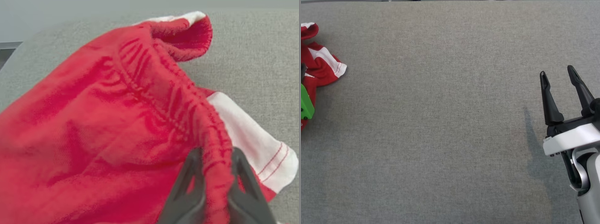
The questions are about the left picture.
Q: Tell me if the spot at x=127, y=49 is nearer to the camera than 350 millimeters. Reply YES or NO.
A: YES
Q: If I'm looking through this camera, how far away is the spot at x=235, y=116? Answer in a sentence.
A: Seen from the camera, the spot at x=235, y=116 lies at a depth of 172 millimeters.
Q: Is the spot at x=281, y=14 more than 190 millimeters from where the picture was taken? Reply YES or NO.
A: YES
